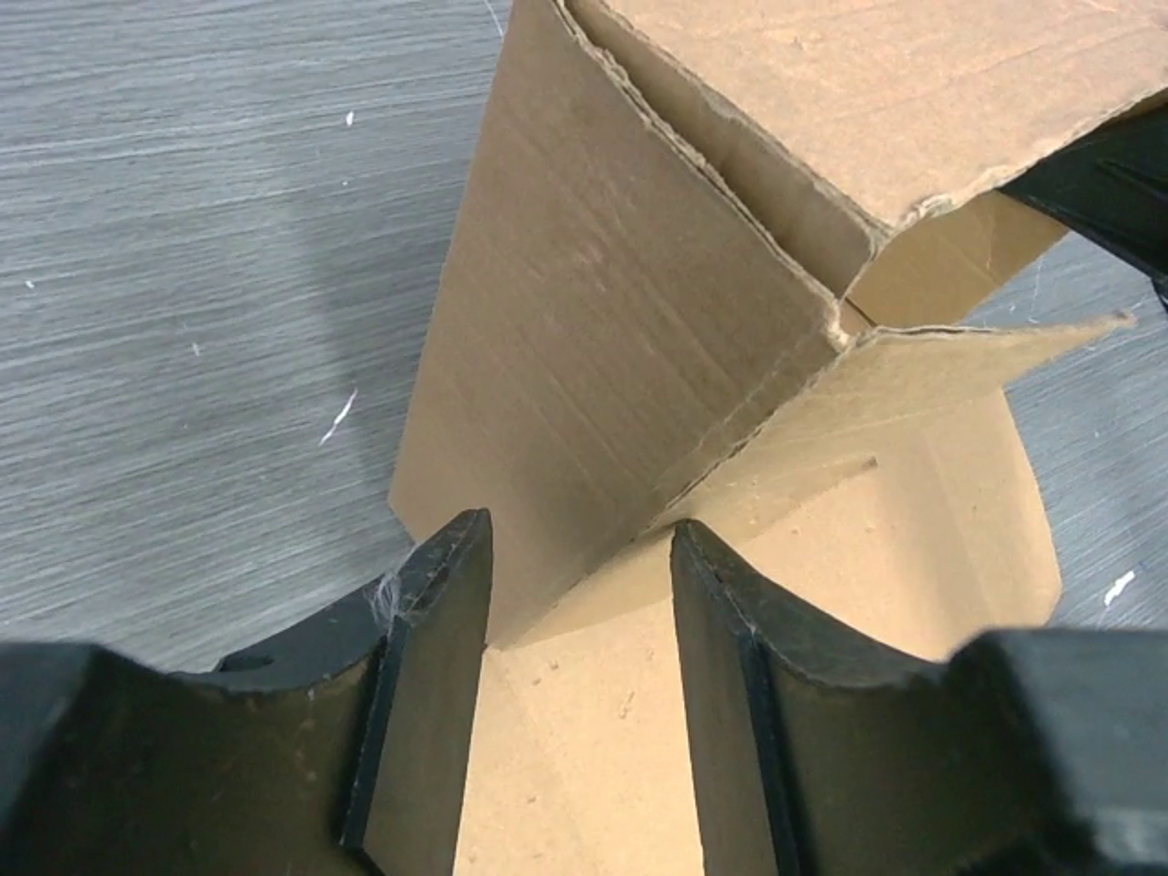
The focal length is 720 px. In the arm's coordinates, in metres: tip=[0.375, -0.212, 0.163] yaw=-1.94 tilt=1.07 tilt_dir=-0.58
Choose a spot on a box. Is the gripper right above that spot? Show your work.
Box: pixel (732, 219)
Going straight down, the gripper lands at: (564, 523)
Offset right in the image ≈ -0.005 m (as if seen from straight overhead; perspective puts the point's pixel right of the landing spot)
Offset up in the image ≈ 0.036 m
Image right, in the arm's axes = (cos(yaw), sin(yaw)) = (cos(-1.94), sin(-1.94)) = (-0.361, -0.933)
Image up, in the arm's axes = (-sin(yaw), cos(yaw)) = (0.933, -0.361)
Move = offset right × image right + offset up × image up = -0.005 × (-0.361, -0.933) + 0.036 × (0.933, -0.361) = (0.035, -0.008) m
Goal = tip + move = (0.375, -0.212) + (0.035, -0.008) = (0.410, -0.220) m
Distance to move = √(0.035² + (-0.008)²) = 0.036 m
Lined up (within 0.02 m)? 0.036 ≥ 0.02, so no
